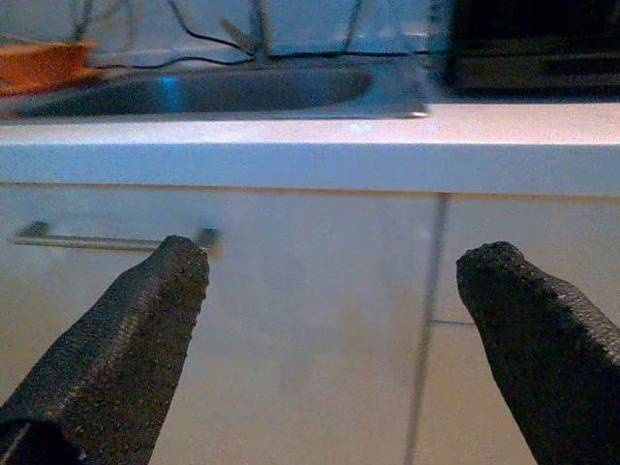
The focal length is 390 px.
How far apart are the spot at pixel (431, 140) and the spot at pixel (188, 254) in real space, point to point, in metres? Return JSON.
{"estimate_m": 0.200}
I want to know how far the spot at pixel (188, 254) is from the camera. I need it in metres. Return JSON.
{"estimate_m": 0.090}
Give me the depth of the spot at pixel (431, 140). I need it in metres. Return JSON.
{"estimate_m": 0.248}
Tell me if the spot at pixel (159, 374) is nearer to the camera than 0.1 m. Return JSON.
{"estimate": true}
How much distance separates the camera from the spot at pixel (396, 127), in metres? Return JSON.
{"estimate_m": 0.280}
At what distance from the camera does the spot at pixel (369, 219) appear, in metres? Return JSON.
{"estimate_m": 0.288}
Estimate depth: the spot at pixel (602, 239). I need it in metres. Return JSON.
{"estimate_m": 0.262}
